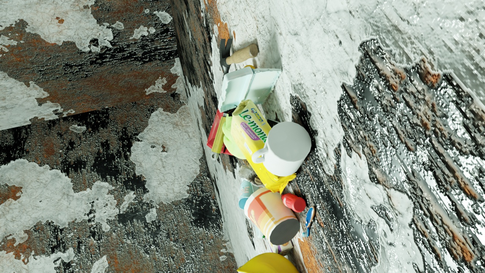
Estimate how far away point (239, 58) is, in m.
1.028
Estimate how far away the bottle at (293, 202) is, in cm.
89.0
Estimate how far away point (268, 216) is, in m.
0.902
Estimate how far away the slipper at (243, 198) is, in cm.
115.0
